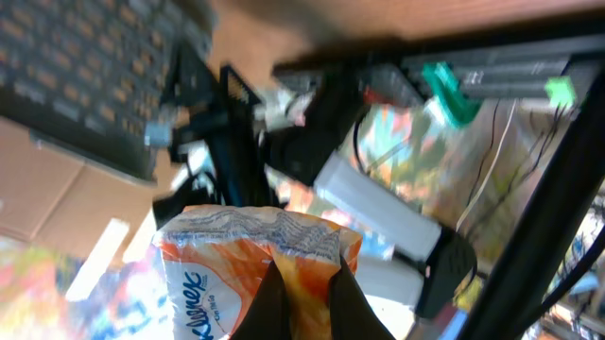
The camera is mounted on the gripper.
* **depth at the point at (481, 326):** 6.4 inches
* **range the point at (74, 193) to the orange-and-white Kleenex tissue pack at pixel (227, 255):** 32.4 inches
* **the orange-and-white Kleenex tissue pack at pixel (227, 255) observed depth:** 3.8 inches
* **shallower of the point at (20, 86) and the point at (128, 53):** the point at (20, 86)
* **depth of the point at (511, 249):** 6.5 inches
* **the point at (147, 215) z distance from camera:** 33.0 inches
* **the point at (74, 193) camera distance:** 28.9 inches
